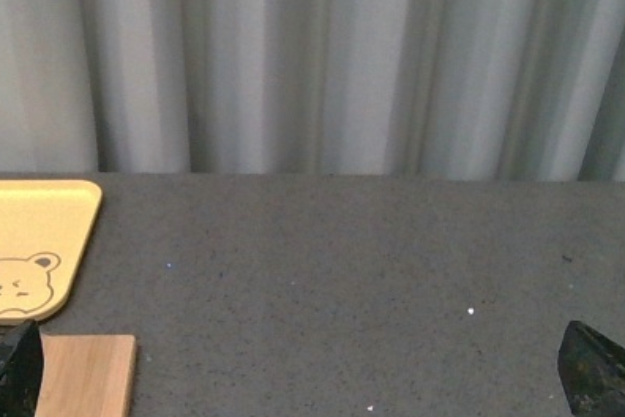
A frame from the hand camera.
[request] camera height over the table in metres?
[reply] The camera is at 0.351 metres.
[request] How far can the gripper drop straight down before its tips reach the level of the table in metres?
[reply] The drop is 0.282 metres.
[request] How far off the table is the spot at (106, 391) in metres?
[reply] It's 0.017 metres up.
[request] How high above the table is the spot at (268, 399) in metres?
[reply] It's 0.000 metres up.
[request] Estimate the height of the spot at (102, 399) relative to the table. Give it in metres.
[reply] It's 0.018 metres up.
